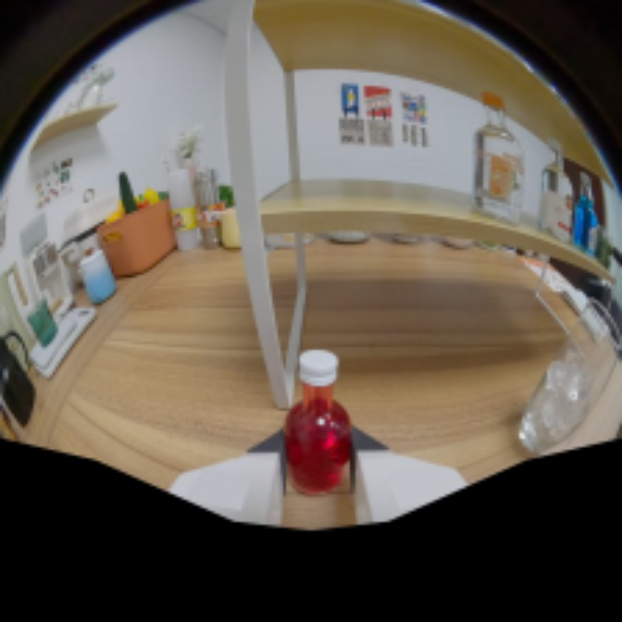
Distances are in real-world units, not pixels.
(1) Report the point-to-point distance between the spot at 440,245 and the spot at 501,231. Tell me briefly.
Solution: It's about 489 millimetres.
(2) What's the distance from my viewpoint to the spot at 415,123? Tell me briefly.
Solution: Around 1300 millimetres.
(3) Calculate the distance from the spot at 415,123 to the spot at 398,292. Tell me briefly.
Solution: approx 1858 millimetres
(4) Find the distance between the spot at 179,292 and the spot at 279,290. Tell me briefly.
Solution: Just about 183 millimetres.
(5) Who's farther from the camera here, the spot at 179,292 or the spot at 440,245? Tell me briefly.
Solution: The spot at 440,245, it's more distant.
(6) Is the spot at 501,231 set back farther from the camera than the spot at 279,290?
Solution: no
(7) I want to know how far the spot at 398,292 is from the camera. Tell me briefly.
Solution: Somewhere near 345 millimetres.
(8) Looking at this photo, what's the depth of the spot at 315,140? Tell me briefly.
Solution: The camera is 1469 millimetres from the spot at 315,140.
